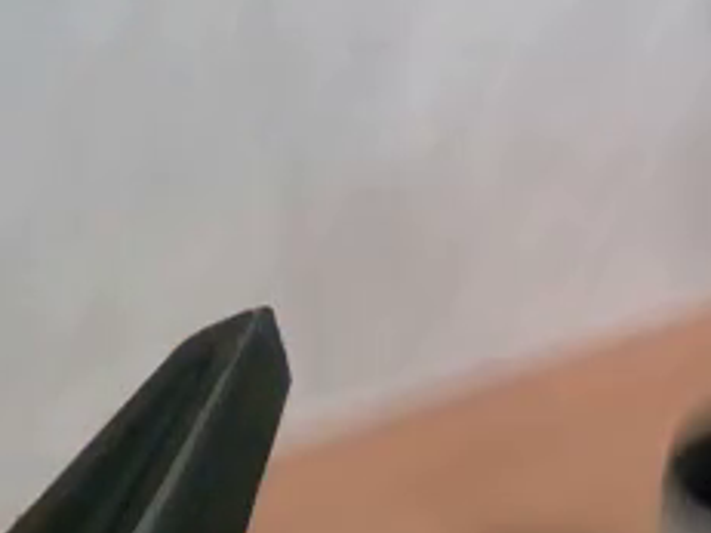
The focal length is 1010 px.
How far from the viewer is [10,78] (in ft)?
2.31

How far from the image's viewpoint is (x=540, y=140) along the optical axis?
0.87m

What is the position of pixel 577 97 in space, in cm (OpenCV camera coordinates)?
(19.1, -14.7, 86.5)

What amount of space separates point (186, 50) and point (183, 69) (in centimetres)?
1.3

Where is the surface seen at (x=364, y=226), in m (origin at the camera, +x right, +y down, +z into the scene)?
(0.010, -0.032, 0.842)

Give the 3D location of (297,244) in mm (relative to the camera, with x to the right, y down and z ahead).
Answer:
(-43, -15, 825)

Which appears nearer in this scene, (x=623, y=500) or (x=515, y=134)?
(x=623, y=500)

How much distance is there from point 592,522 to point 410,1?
409mm

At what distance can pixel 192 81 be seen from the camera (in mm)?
744

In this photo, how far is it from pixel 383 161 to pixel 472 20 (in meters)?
0.13

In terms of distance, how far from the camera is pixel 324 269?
0.84 metres

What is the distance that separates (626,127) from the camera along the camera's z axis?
899mm

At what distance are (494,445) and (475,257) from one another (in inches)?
6.95

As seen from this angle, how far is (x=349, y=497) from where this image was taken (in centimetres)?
76.3

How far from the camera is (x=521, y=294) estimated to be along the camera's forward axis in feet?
3.04

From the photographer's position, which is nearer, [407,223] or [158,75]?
[158,75]

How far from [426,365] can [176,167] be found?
0.28 meters

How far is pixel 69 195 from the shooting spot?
746 mm

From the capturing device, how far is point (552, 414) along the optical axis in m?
0.83

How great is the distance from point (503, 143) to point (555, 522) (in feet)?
1.07

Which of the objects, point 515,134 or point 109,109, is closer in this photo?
point 109,109
